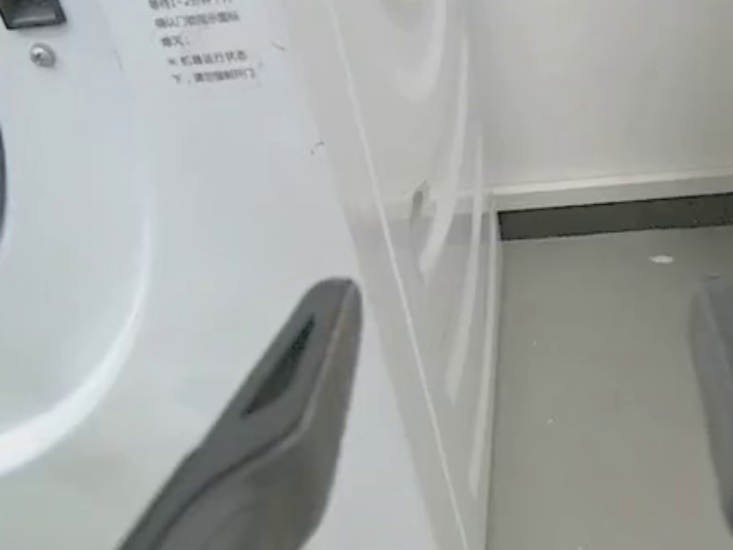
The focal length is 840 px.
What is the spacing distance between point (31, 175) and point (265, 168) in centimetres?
11.2

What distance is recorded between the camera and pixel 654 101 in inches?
32.10

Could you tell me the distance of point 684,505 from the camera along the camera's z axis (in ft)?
2.069

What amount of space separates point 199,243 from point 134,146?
0.045 m

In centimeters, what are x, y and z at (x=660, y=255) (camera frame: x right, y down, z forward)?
(32.0, -2.1, 87.3)

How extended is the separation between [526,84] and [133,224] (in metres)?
0.561

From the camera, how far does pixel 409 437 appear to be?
42.0 cm

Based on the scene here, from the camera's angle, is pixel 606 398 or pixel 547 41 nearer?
pixel 606 398

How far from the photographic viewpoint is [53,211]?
0.384 metres

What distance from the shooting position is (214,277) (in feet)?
1.192

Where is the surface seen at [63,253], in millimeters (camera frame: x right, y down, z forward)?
(-132, -10, 398)

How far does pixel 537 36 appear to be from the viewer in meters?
0.805

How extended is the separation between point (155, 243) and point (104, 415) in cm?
11.4

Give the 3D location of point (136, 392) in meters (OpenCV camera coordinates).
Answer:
(-0.105, 0.055, 0.415)

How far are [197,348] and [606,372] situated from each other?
479 millimetres

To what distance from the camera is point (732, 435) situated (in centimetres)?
8.8

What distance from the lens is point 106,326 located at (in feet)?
1.356

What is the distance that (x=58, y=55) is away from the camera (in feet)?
1.099

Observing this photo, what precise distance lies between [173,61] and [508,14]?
56.4 cm
